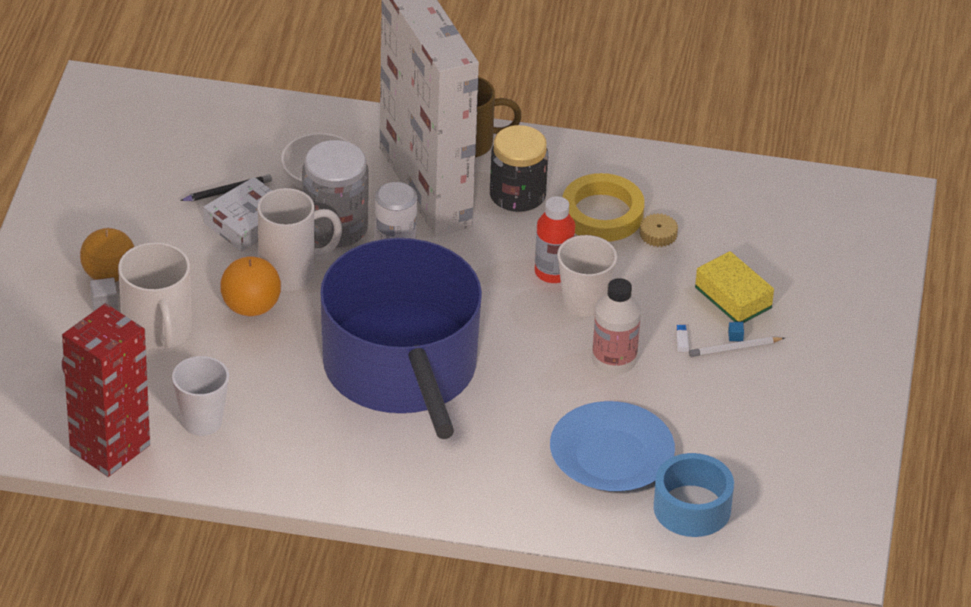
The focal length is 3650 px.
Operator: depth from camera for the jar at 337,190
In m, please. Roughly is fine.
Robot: 4.7
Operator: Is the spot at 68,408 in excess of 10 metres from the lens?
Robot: No
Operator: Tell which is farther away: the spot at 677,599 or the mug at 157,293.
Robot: spot at 677,599
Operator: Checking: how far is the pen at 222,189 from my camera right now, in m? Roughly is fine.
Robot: 4.8
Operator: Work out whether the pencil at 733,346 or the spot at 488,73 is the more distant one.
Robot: spot at 488,73
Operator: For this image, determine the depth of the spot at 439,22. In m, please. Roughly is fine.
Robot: 4.6
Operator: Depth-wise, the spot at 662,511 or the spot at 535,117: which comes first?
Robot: spot at 662,511
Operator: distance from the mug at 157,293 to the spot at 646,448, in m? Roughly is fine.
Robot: 0.6
